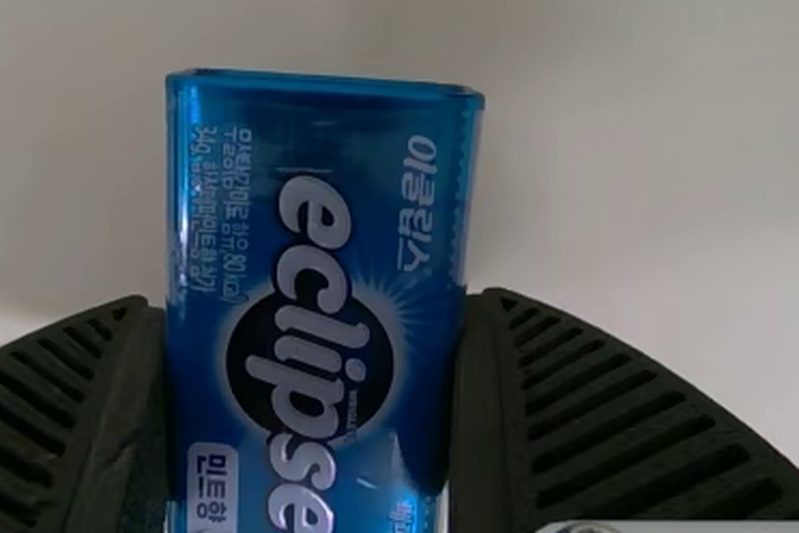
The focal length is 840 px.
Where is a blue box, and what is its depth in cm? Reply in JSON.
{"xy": [318, 190], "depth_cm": 10.5}
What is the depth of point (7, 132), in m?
0.14
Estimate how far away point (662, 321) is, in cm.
15.7
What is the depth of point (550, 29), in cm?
14.6
